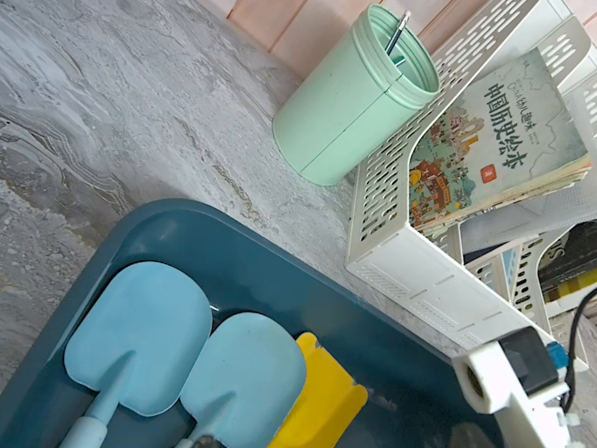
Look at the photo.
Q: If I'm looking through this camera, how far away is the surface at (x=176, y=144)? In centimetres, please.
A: 37.7
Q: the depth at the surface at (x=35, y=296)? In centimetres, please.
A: 26.4
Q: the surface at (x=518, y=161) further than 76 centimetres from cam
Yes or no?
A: no
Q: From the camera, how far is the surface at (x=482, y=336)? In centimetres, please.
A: 46.6
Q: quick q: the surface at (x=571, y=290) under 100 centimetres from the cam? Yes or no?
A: yes
